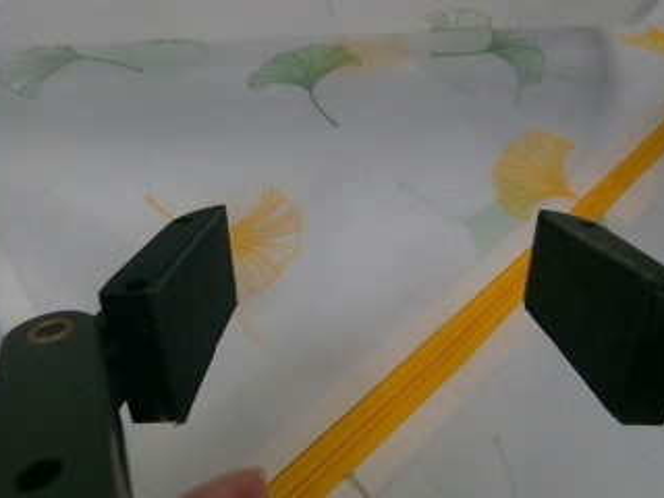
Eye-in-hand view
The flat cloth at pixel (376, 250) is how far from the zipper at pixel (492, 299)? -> 4.4 centimeters
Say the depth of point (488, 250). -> 16.6 centimeters
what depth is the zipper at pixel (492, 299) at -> 15.4 centimeters
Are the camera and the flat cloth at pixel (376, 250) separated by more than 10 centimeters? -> yes
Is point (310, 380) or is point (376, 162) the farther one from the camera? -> point (376, 162)
